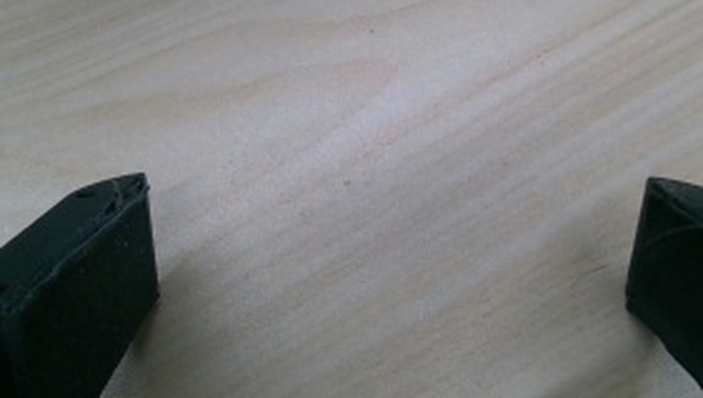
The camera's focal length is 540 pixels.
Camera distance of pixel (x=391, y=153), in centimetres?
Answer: Depth: 11.2 centimetres.
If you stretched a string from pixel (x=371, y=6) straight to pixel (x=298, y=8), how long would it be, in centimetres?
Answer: Approximately 1.7 centimetres.
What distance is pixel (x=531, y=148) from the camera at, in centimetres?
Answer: Roughly 11.3 centimetres from the viewpoint.
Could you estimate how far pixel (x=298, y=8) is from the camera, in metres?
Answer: About 0.129 metres.
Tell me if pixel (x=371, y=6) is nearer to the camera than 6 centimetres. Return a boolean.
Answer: false
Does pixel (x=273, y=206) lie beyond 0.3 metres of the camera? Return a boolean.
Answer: false
